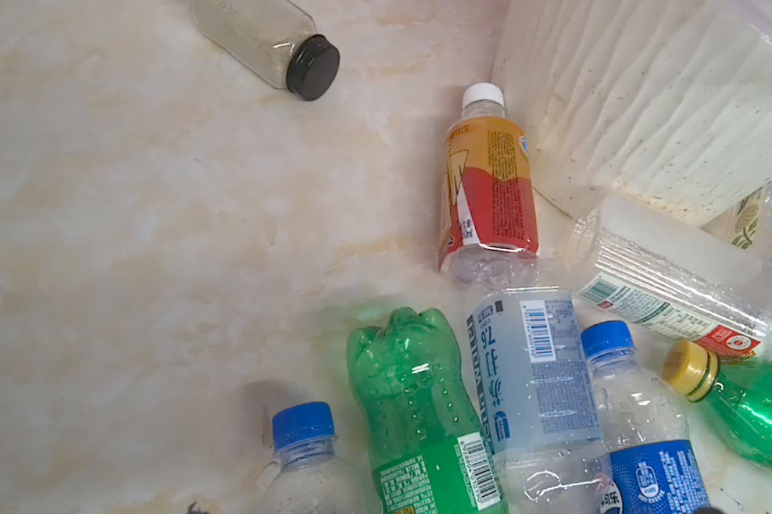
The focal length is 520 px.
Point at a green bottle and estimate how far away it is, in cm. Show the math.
Location: (444, 507)
Endpoints: (383, 509), (497, 483)
Size in pixels = √((497 - 383)² + (509 - 483)²) = 117 px
Physical size ≈ 5.4 cm
Depth = focal length × physical size / size in pixels = 520 × 5.4 / 117 = 24.0 cm
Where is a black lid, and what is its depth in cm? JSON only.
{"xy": [314, 61], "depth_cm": 35.7}
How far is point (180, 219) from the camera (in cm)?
32.5
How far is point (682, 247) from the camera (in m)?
0.324
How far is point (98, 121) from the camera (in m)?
0.342
